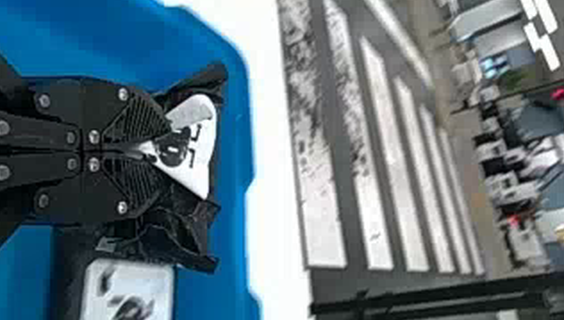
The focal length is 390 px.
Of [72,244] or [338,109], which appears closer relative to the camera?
[72,244]

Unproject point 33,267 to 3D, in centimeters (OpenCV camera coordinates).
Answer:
(-13.9, 6.0, 22.0)

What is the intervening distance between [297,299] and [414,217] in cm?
313.4

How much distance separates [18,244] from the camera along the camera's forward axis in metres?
0.217

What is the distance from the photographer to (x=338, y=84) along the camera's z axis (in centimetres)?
279.2

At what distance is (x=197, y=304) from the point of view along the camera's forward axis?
263mm

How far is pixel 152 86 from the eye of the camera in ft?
1.075

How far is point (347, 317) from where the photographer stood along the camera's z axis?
193.3 centimetres

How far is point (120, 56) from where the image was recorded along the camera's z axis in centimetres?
30.2

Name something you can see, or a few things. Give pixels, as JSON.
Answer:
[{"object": "crumpled black package", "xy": [190, 149]}]

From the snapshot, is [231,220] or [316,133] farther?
[316,133]

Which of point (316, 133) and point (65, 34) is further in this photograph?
point (316, 133)

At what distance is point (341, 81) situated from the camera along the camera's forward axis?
9.359ft

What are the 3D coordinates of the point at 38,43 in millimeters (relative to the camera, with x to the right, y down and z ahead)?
(-164, -78, 260)

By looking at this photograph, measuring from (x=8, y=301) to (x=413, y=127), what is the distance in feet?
14.094

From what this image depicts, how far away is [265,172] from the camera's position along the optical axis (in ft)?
1.461

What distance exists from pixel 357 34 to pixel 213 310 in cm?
360.2

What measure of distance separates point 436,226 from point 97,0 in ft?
13.068
